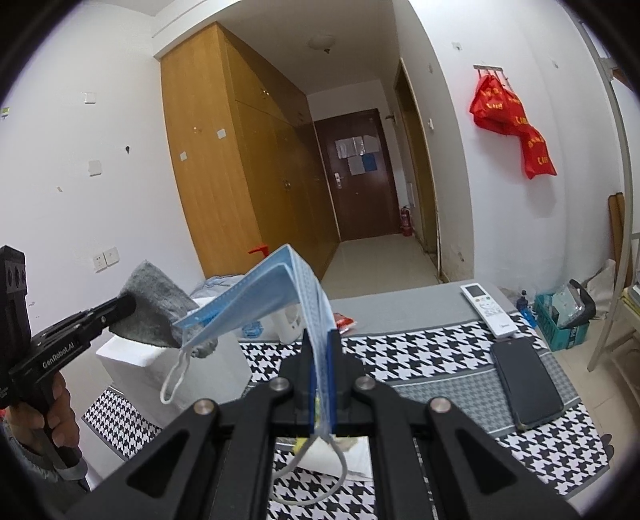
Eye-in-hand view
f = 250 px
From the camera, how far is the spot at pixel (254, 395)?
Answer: 2.9 in
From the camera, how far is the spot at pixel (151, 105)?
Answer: 45.9 in
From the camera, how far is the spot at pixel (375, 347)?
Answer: 16.3 in
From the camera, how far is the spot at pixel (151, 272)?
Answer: 7.5 in
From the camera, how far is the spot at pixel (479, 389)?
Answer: 10.1 in
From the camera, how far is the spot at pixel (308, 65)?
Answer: 86.9 in
